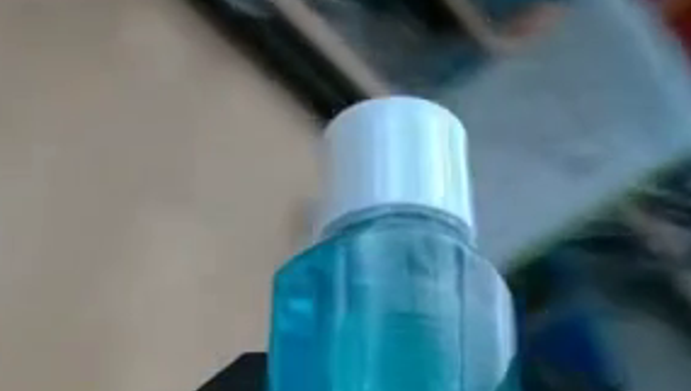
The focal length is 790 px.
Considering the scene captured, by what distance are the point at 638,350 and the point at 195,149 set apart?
14.267 ft

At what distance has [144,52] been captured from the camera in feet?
1.455

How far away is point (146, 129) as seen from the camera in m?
0.398

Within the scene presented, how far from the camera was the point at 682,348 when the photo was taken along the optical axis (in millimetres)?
4413

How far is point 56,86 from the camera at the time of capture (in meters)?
0.358

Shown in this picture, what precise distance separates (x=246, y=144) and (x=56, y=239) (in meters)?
0.188

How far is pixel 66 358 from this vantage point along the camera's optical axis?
0.269m

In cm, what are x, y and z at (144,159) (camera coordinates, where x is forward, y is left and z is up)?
(38.1, 9.8, 1.7)

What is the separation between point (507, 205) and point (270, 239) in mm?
129

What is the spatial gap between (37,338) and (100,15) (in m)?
0.222

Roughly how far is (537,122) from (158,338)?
0.711 feet

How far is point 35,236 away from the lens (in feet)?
0.953

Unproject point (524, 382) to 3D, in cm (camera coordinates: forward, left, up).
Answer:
(9.8, -2.3, -2.4)

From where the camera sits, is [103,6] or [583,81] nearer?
[583,81]

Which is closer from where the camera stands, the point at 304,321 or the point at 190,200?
the point at 304,321

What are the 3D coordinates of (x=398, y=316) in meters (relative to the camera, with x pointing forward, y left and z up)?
(0.093, -0.006, -0.014)

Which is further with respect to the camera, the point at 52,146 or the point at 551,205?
the point at 551,205

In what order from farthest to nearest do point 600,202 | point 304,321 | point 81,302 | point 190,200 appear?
1. point 600,202
2. point 190,200
3. point 81,302
4. point 304,321

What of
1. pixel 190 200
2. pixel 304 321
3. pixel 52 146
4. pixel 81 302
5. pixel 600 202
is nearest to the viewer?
pixel 304 321

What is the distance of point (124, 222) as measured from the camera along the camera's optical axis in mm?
339

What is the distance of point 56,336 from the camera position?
0.270 m

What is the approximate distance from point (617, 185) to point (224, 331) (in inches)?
8.70

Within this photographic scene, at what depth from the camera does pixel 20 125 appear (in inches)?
12.69
